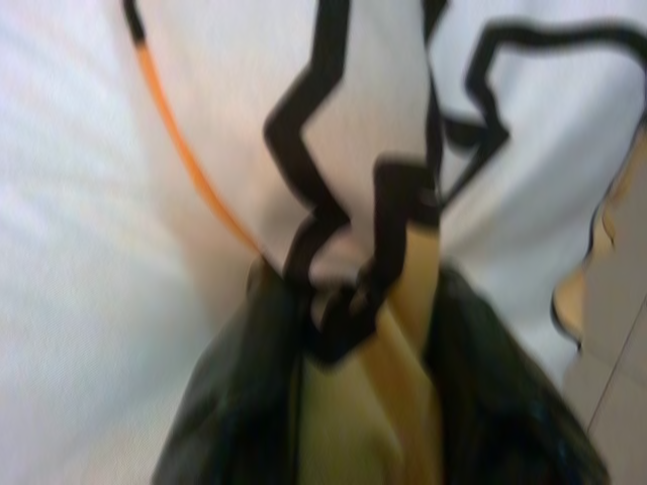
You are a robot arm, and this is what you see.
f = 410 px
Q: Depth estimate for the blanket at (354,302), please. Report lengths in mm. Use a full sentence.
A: Looking through the camera, the blanket at (354,302) is about 74 millimeters away.
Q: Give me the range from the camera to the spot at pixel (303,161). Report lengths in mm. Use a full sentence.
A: The camera is separated from the spot at pixel (303,161) by 67 millimeters.
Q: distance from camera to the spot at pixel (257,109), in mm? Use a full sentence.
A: The z-distance from the camera to the spot at pixel (257,109) is 67 millimeters.
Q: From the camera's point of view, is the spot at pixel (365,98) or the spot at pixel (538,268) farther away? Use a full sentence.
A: Of the spot at pixel (538,268) and the spot at pixel (365,98), the more remote from the camera is the spot at pixel (538,268).
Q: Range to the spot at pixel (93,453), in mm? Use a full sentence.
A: The camera's distance to the spot at pixel (93,453) comes out to 87 millimeters.
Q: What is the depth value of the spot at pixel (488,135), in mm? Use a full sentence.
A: From the viewpoint of this photo, the spot at pixel (488,135) is 91 millimeters away.
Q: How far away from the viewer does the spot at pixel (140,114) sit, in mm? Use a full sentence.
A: Along the camera's viewing axis, the spot at pixel (140,114) is 84 millimeters out.
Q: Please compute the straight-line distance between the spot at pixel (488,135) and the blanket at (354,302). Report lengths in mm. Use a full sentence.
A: The spot at pixel (488,135) and the blanket at (354,302) are 49 millimeters apart.
